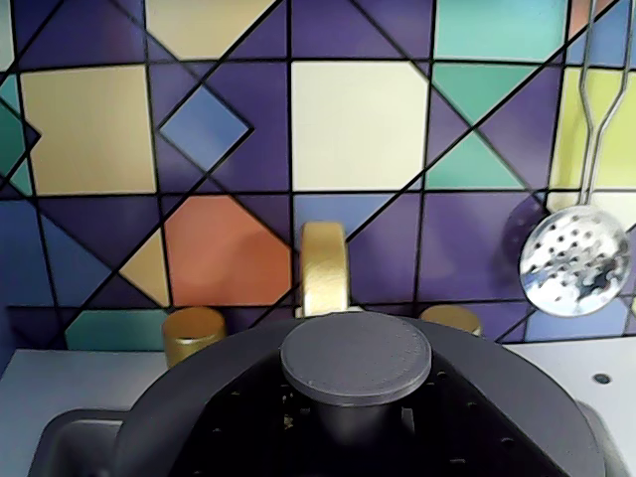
* **sensor-to-point at x=503, y=79 distance:** 27 centimetres
* **depth to the point at x=130, y=178:** 28 centimetres
* **the point at x=503, y=79 distance from the point at x=130, y=178:** 16 centimetres
* **the point at x=509, y=257 z-depth:** 30 centimetres
